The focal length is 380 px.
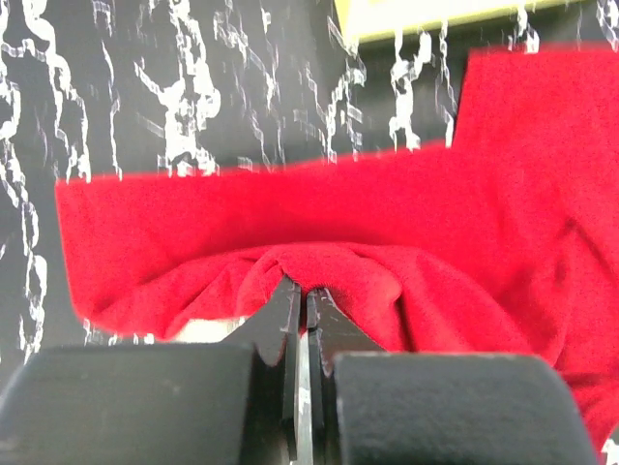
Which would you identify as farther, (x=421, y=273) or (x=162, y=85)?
(x=162, y=85)

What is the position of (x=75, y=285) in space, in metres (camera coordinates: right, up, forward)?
(-0.220, -0.046, 0.349)

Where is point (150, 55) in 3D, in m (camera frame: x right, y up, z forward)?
(-0.157, 0.176, 0.364)

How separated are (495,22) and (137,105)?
36.2cm

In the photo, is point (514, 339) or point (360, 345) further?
point (514, 339)

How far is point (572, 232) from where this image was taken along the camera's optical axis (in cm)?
35.8

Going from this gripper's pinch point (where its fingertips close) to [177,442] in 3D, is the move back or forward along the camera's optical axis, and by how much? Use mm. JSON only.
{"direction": "back", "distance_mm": 112}

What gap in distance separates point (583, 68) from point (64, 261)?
538 mm

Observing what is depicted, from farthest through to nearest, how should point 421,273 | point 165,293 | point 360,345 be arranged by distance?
point 165,293, point 421,273, point 360,345

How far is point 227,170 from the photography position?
1.181 ft

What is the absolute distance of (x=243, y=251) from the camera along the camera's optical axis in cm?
33.7

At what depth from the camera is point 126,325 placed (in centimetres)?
33.0

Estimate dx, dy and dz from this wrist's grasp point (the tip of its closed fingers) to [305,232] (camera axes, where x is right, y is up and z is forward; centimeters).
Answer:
(-0.4, 2.3, 20.8)

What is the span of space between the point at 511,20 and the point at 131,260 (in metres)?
0.437

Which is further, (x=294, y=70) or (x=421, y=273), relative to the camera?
(x=294, y=70)

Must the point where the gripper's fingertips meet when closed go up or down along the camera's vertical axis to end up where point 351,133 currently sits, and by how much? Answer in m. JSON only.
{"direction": "up", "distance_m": 0.118}

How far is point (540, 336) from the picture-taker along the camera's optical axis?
34.3 centimetres

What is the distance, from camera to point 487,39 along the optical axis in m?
0.371

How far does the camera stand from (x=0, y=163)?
35.7cm

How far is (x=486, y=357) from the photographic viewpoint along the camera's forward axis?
34 mm

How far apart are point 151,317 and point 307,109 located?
0.777 ft

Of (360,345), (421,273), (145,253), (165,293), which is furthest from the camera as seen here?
(145,253)

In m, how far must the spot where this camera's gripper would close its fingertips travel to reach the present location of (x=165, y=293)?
0.215

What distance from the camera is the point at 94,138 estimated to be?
0.359 m

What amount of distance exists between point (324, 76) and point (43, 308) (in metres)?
0.347

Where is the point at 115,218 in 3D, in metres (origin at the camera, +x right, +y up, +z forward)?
(-0.184, 0.017, 0.352)

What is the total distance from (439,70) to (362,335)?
1.169 ft
